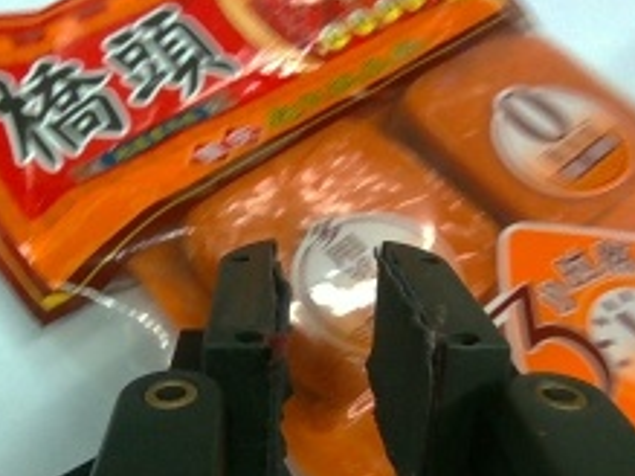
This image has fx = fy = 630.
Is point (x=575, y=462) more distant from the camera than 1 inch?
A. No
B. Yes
B
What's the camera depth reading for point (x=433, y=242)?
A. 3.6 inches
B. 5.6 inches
B
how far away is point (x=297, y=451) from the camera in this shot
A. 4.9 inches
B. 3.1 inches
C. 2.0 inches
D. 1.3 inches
A
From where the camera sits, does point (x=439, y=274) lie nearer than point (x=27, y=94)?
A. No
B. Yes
B
